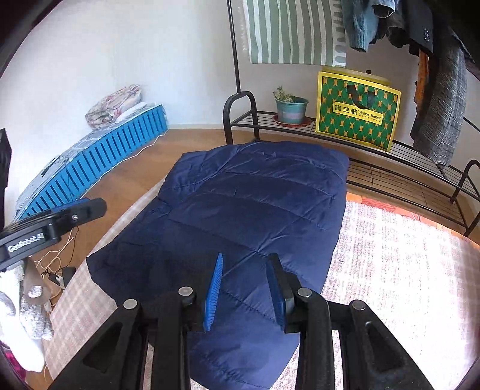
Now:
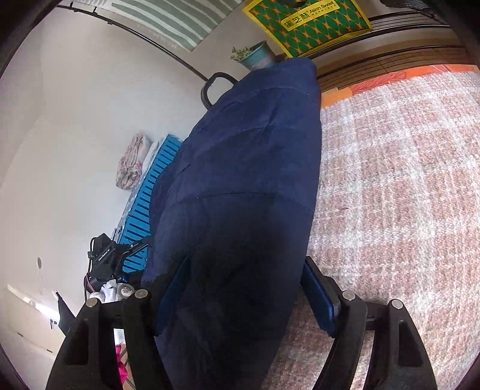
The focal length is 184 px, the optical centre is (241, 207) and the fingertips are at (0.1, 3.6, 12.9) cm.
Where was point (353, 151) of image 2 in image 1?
[352, 235]
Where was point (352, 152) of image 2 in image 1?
[351, 235]
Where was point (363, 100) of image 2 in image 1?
[365, 210]
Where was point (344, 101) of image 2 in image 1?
[355, 203]
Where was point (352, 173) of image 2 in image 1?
[348, 246]
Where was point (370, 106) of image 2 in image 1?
[368, 217]
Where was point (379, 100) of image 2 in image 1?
[374, 216]
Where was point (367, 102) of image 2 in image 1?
[367, 213]
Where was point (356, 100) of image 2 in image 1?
[362, 208]
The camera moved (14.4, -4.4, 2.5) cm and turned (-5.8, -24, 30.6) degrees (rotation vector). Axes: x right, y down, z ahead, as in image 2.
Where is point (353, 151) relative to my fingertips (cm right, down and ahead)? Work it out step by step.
Same point in image 1: (352, 235)
Lens distortion: too large to triangulate
Depth ≈ 11.7 cm
Right of the camera ≈ 8.5 cm
Down from the camera ≈ -4.3 cm
From the fingertips = (right, down, depth) - fingertips = (8.5, -4.3, 11.7) - (0.1, 3.6, 12.9) = (8.4, -7.9, -1.2) cm
Would closing now pinch that exact spot? no
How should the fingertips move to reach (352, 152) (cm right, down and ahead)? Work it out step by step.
Same point in image 1: (351, 235)
Lens distortion: too large to triangulate
Depth ≈ 11.7 cm
Right of the camera ≈ 8.4 cm
Down from the camera ≈ -4.2 cm
From the fingertips = (right, down, depth) - fingertips = (8.4, -4.2, 11.7) - (0.1, 3.6, 12.9) = (8.3, -7.8, -1.2) cm
Would closing now pinch that exact spot? no
